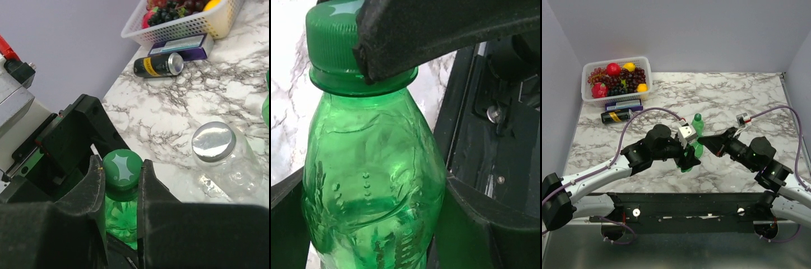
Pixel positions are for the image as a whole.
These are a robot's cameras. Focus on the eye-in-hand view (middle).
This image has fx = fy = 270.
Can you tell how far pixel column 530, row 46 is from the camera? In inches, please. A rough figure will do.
14 in.
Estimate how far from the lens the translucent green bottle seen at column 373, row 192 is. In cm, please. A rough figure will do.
Roughly 8 cm from the viewpoint.
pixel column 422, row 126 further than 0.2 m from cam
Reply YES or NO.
NO
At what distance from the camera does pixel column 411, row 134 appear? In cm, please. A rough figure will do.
Close to 9 cm.
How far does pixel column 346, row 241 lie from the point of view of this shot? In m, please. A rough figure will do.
Its depth is about 0.09 m.
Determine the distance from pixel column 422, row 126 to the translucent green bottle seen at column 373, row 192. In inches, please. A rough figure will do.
It comes to 1 in.
